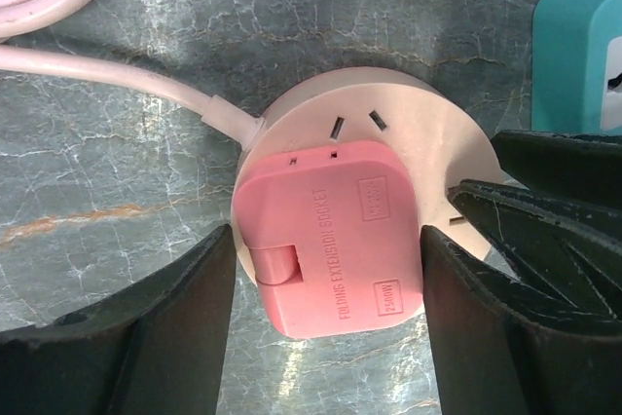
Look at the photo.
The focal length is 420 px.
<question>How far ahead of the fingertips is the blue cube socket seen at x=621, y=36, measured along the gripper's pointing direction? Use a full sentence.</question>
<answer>Ignoring sideways offset, the blue cube socket seen at x=621, y=36 is ahead of the fingertips along the gripper's axis by 4.5 cm.</answer>
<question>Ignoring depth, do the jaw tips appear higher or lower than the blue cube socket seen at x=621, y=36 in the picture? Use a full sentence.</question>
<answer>The jaw tips are lower in the picture.</answer>
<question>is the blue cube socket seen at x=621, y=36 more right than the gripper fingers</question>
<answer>yes</answer>
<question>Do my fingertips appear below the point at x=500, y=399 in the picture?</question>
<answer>No.</answer>
